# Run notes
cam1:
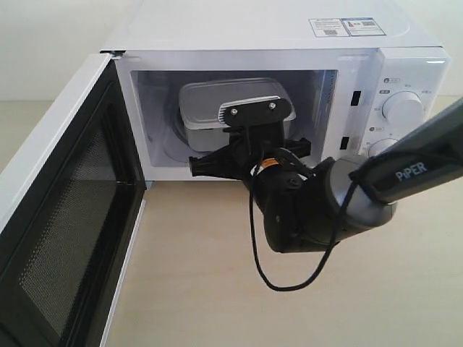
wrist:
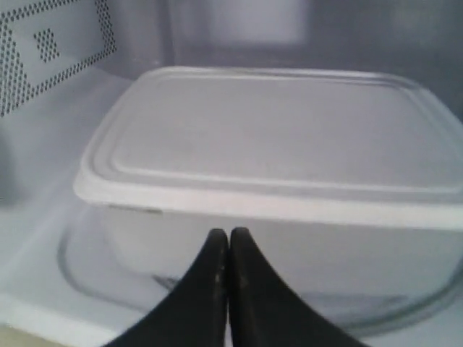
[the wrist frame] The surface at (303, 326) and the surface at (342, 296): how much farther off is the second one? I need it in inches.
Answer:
Approximately 4.7 inches.
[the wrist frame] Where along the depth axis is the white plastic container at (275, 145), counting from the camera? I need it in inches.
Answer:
Approximately 7.3 inches.
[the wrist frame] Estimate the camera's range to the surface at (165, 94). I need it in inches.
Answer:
Around 9.6 inches.
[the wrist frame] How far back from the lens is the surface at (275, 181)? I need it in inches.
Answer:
I'd estimate 6.2 inches.
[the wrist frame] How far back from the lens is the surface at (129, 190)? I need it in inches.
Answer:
The depth is 6.0 inches.
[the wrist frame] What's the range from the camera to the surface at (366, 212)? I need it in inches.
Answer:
The depth is 5.5 inches.
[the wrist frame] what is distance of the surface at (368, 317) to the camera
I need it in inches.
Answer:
7.0 inches, roughly.
